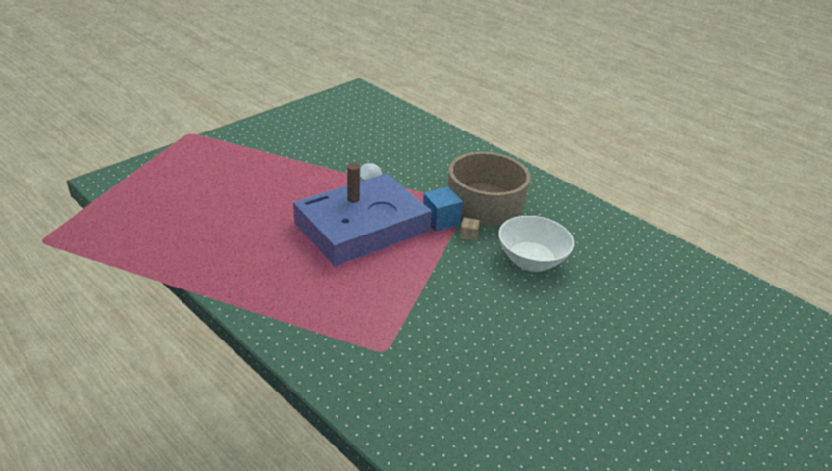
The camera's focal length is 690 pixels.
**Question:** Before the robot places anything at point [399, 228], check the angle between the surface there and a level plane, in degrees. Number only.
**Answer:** 89

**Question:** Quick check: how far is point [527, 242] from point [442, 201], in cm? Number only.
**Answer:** 12.2

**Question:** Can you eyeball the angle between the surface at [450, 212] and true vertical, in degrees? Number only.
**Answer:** 0

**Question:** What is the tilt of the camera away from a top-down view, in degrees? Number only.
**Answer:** 53

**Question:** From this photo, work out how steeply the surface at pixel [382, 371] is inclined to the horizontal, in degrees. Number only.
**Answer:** 0

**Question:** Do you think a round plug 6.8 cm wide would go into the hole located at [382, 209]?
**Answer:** no

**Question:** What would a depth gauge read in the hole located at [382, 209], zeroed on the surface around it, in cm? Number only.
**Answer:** 0.4

